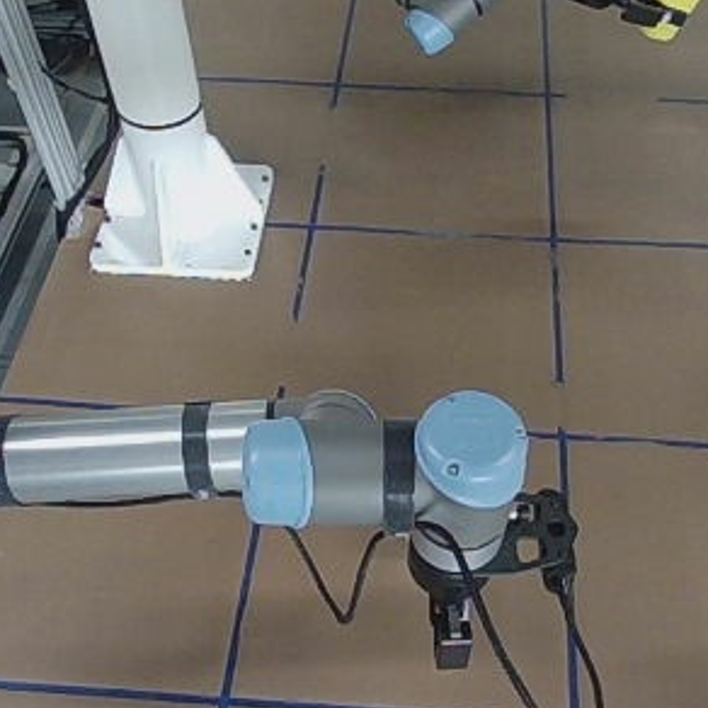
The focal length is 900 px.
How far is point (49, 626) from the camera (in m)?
1.075
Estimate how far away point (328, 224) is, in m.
1.486
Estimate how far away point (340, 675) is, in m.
1.043
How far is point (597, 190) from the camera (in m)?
1.538
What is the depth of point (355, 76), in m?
1.723
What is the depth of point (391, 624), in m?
1.077
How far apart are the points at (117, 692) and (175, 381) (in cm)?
45.9
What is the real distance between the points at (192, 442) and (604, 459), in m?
0.670
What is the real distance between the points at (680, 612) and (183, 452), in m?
0.664
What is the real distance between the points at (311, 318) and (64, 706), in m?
0.651
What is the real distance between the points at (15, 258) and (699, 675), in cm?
226.0
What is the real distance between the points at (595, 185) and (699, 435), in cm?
54.1
